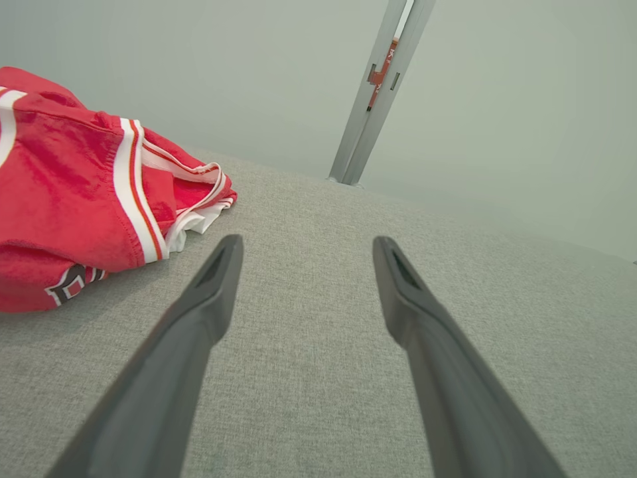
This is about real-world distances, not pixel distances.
Point (395, 388) and point (541, 239) are 45.2 centimeters apart.
Point (350, 125) sits 72.0 centimeters from the camera.
In this photo, of point (540, 169) and point (395, 388), the more distant one is point (540, 169).
Relative to point (365, 198), point (446, 61) is further back by 19.6 centimeters.
The direct distance between point (365, 198) and point (446, 61) works out to 40.9 centimeters.
